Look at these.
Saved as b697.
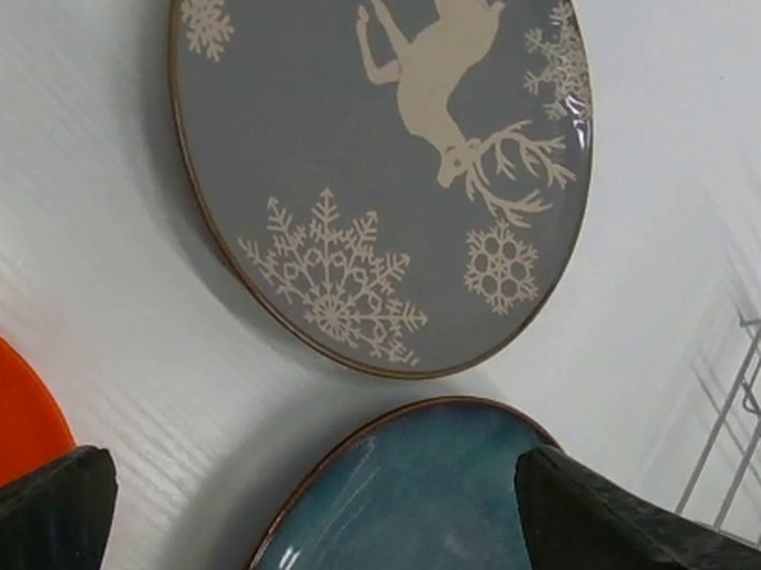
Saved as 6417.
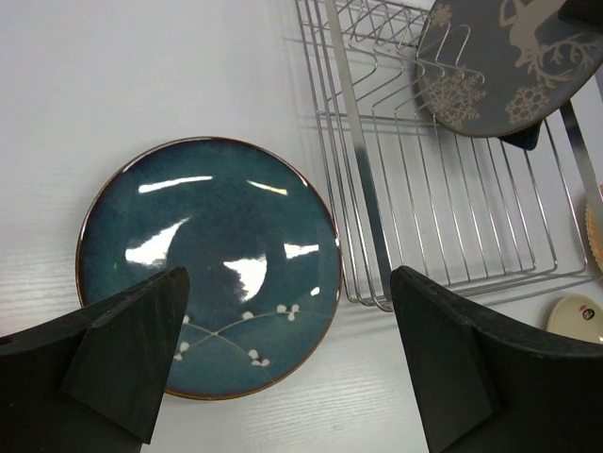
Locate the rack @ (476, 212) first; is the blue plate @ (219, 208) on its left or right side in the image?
Left.

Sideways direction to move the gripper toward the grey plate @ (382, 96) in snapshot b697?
Right.

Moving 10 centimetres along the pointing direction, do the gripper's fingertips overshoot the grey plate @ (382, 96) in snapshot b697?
Nope.

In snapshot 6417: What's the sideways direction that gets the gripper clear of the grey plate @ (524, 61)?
Left.

